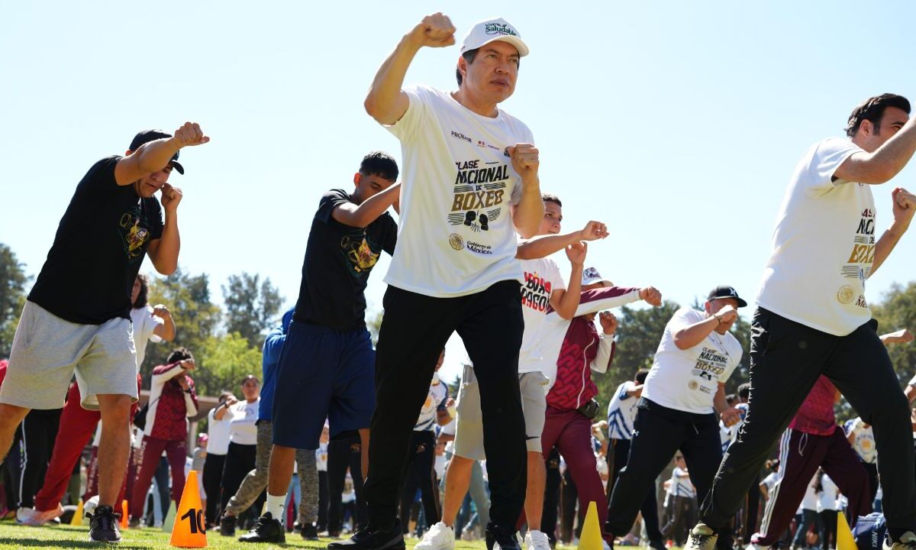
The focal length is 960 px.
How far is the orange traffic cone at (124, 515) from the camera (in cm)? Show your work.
Edge pixels: (125, 499), (123, 529)
True size ≈ 36.6 cm
Size in the image = √((125 - 123)² + (529 - 499)²) = 30 px
Depth = focal length × true size / size in the image = 960 × 36.6 / 30 = 1171.2 cm
